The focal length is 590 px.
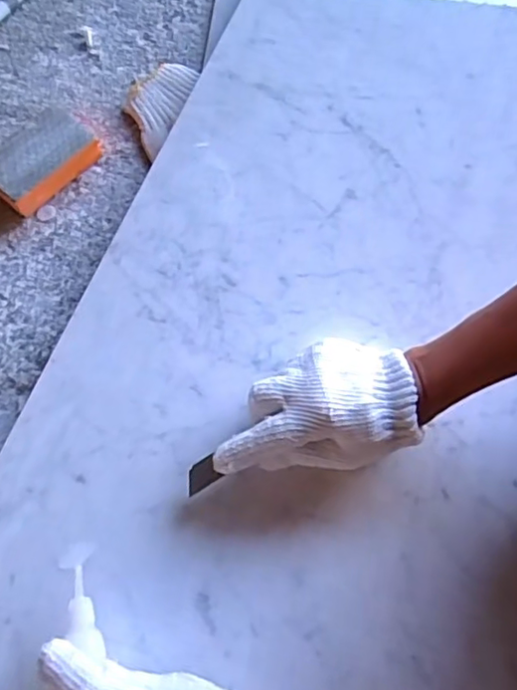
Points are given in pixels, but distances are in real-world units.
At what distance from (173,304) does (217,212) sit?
0.089m

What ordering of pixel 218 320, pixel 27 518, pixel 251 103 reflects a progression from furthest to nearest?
pixel 251 103, pixel 218 320, pixel 27 518

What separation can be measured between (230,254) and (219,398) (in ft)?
0.390

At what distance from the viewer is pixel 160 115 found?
52.4 centimetres

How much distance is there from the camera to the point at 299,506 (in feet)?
1.448

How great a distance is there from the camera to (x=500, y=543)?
0.449 metres

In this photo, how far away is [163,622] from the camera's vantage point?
1.378ft

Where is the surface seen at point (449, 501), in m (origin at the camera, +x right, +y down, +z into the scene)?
(0.137, 0.109, 0.454)

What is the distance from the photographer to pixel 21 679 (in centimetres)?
40.0

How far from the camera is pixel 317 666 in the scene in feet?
1.380

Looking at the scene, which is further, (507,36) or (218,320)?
(507,36)

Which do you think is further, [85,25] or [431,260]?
[85,25]

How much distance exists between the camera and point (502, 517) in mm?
453

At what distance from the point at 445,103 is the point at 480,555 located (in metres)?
0.382

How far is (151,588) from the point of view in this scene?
16.71 inches

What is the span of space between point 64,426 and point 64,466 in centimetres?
2.8

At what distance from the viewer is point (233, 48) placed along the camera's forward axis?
20.74 inches

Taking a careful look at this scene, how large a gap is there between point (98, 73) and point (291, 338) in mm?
328

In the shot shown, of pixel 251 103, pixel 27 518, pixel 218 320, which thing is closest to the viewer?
pixel 27 518

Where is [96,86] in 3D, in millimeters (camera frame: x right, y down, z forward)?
(-160, -255, 541)

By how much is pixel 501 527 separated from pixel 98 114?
0.485 m

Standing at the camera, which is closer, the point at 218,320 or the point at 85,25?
the point at 218,320

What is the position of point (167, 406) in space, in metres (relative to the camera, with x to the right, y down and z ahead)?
(-0.070, 0.044, 0.452)
